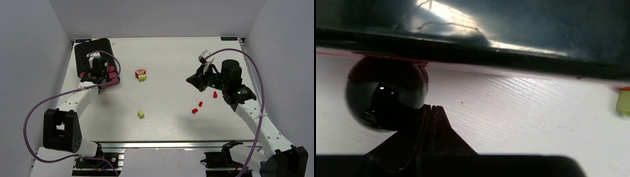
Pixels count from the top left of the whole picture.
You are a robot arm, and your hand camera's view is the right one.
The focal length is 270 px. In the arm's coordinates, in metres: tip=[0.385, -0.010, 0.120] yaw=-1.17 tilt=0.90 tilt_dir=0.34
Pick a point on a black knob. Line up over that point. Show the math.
Black knob: at (386, 94)
Where the gripper would land: (427, 100)
Error right in the image ≈ -0.020 m
Error up in the image ≈ 0.011 m
Image right, in the arm's axes = (cos(yaw), sin(yaw)) = (cos(-1.17), sin(-1.17)) = (0.390, -0.921)
Image up, in the arm's axes = (-sin(yaw), cos(yaw)) = (0.921, 0.390)
Move = error right * image right + error up * image up = -0.020 * (0.390, -0.921) + 0.011 * (0.921, 0.390) = (0.002, 0.023) m
Target = tip + move = (0.385, -0.010) + (0.002, 0.023) = (0.387, 0.013) m
Length of the move = sqrt(0.002^2 + 0.023^2) = 0.023 m
Lined up to begin with (within 0.02 m)? 0.023 >= 0.02, so no
